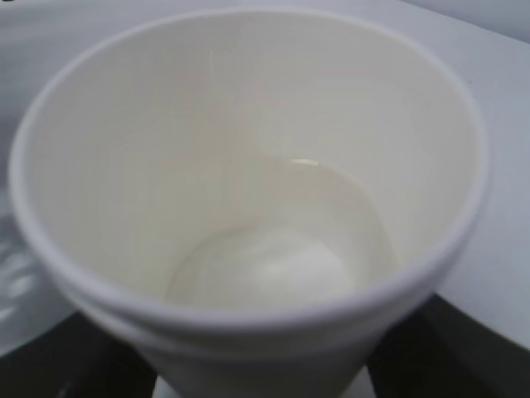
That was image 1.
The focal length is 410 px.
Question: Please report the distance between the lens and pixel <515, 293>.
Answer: 6.2 inches

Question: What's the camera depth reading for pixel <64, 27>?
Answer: 14.8 inches

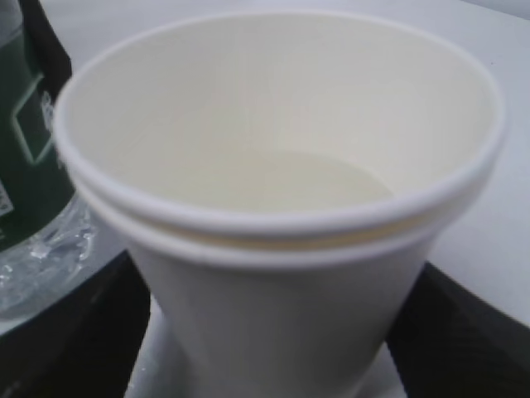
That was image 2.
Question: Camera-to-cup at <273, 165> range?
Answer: 5.0 inches

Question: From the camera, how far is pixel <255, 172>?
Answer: 5.0 inches

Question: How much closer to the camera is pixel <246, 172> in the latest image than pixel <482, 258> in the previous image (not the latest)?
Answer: 1.7 inches

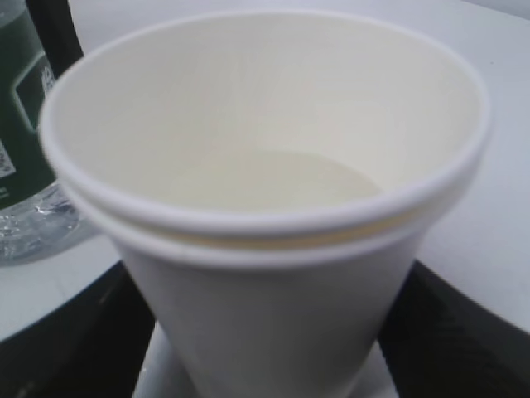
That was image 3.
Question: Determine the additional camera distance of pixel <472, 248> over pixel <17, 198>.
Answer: 1.0 inches

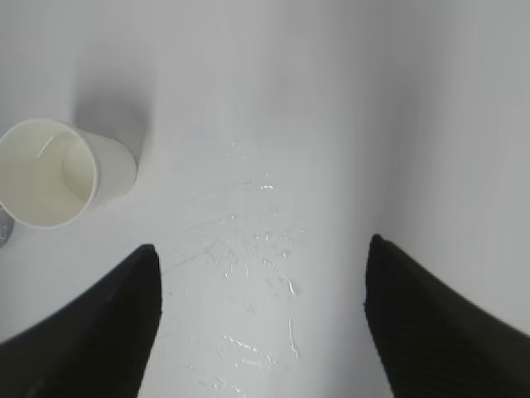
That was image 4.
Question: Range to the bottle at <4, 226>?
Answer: 14.4 inches

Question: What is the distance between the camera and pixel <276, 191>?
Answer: 14.0 inches

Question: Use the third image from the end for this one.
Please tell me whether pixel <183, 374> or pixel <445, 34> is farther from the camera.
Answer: pixel <445, 34>

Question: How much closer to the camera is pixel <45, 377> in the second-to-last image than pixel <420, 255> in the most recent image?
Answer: 11.2 inches

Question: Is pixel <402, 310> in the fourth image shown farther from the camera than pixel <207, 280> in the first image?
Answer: no

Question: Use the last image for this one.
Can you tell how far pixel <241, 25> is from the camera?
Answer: 13.5 inches

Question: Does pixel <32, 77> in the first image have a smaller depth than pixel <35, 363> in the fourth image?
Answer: no

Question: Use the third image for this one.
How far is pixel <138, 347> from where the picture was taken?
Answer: 4.0 inches

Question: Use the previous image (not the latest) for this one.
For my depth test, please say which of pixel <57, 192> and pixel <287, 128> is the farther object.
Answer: pixel <57, 192>

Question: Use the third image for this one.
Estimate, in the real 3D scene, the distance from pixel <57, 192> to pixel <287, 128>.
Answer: 3.5 inches

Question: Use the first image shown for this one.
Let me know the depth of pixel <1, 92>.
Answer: 11.0 inches

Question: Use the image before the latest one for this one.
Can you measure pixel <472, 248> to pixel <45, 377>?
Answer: 6.0 inches

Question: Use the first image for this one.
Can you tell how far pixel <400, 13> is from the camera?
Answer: 16.0 inches

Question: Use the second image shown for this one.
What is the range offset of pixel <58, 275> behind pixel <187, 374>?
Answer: 1.0 inches

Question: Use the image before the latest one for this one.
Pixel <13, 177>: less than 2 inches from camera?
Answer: no

